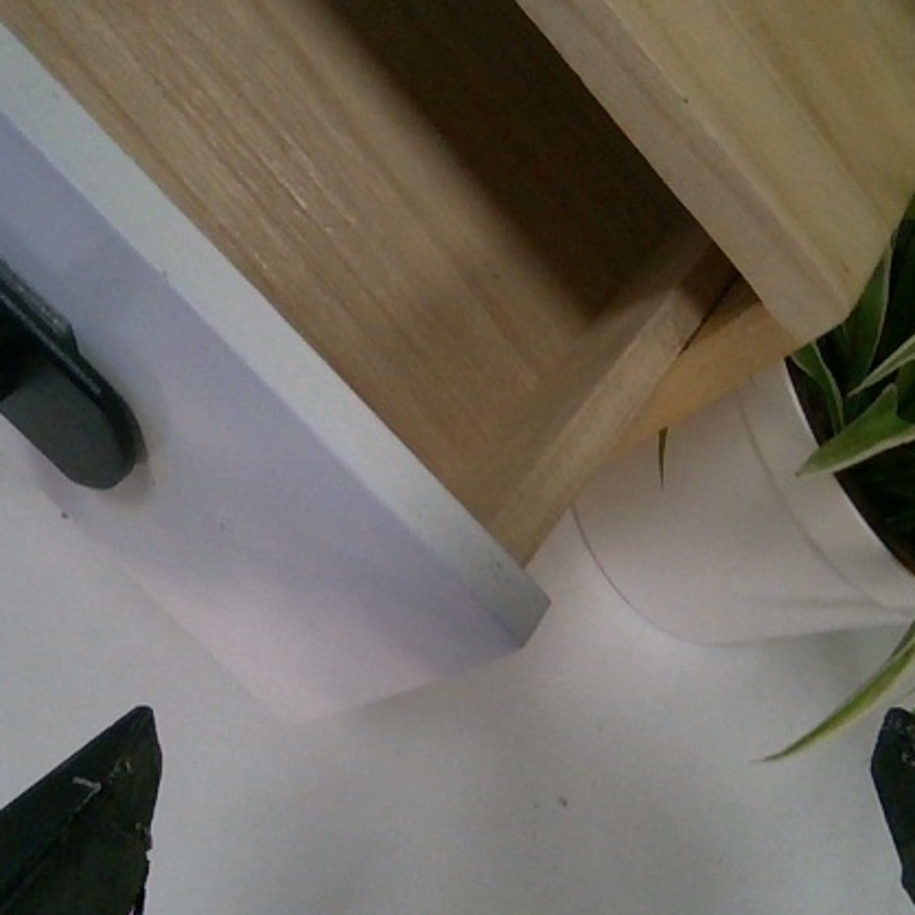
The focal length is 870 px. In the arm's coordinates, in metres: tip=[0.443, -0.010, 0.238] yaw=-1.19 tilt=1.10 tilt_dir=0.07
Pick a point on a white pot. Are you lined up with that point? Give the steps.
White pot: pixel (716, 548)
Spot straight below the gripper: (89, 881)
Gap right in the image ≈ 0.191 m
Gap up in the image ≈ 0.128 m
Image right, in the arm's axes = (cos(yaw), sin(yaw)) = (cos(-1.19), sin(-1.19)) = (0.372, -0.928)
Image up, in the arm's axes = (-sin(yaw), cos(yaw)) = (0.928, 0.372)
Move = gap right × image right + gap up × image up = 0.191 × (0.372, -0.928) + 0.128 × (0.928, 0.372) = (0.190, -0.130) m
New position = tip + move = (0.443, -0.010) + (0.190, -0.130) = (0.633, -0.140) m
Distance to move = √(0.190² + (-0.130)²) = 0.230 m
Lined up (within 0.02 m)? 0.230 ≥ 0.02, so no
